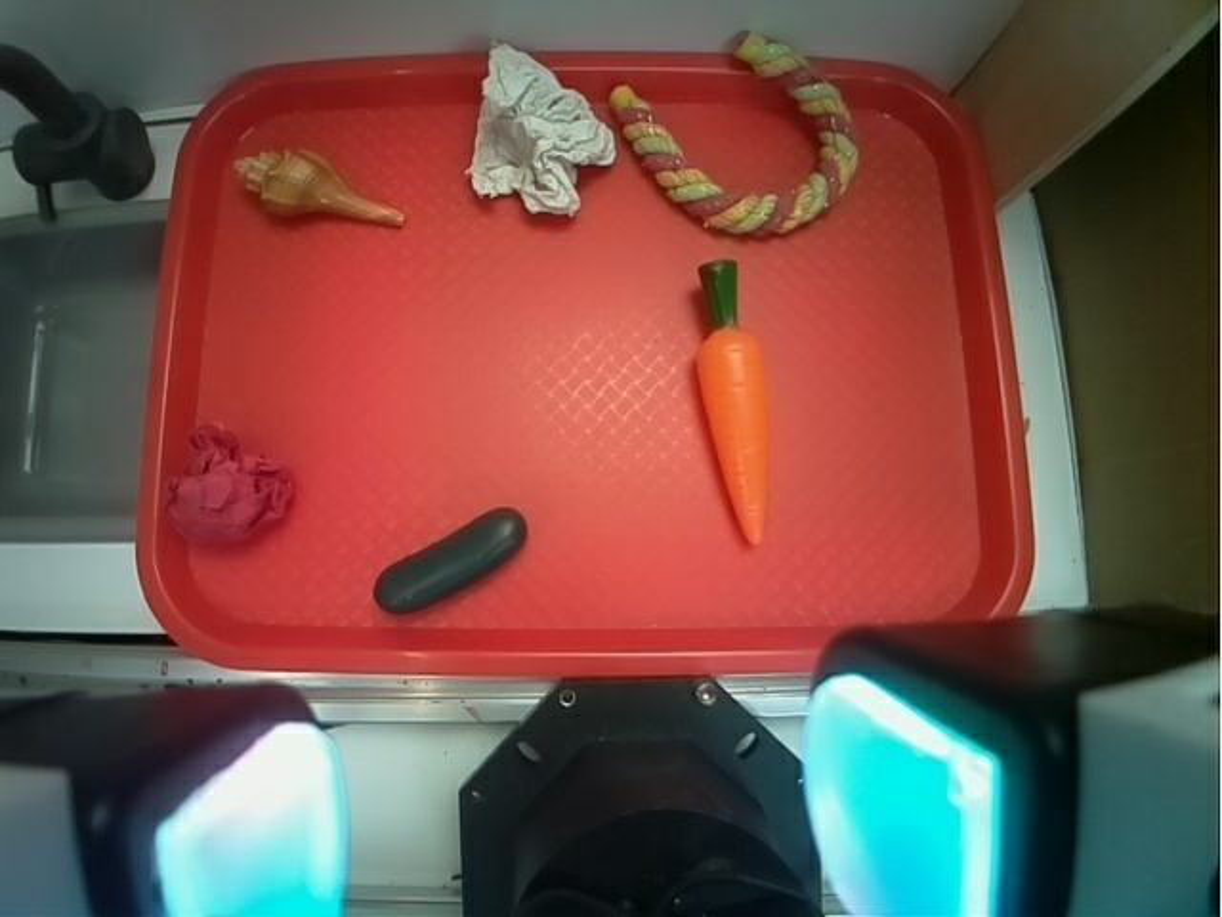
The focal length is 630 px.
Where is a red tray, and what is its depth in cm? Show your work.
Location: (575, 640)
Edges: (152, 359), (1015, 376)
Size in pixels = sqrt((1015 - 152)^2 + (376 - 359)^2) = 863 px
Actual size: about 42.0 cm
Distance = focal length * actual size / size in pixels = 630 * 42.0 / 863 = 30.7 cm
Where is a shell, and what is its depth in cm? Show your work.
Location: (316, 188)
Edges: (317, 212), (321, 159)
Size in pixels = sqrt((321 - 317)^2 + (212 - 159)^2) = 53 px
Actual size: about 2.6 cm
Distance = focal length * actual size / size in pixels = 630 * 2.6 / 53 = 30.9 cm
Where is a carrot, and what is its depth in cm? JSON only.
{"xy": [736, 409], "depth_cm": 29.0}
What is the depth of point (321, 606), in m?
0.294
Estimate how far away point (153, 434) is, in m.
0.290
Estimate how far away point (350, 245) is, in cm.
31.4
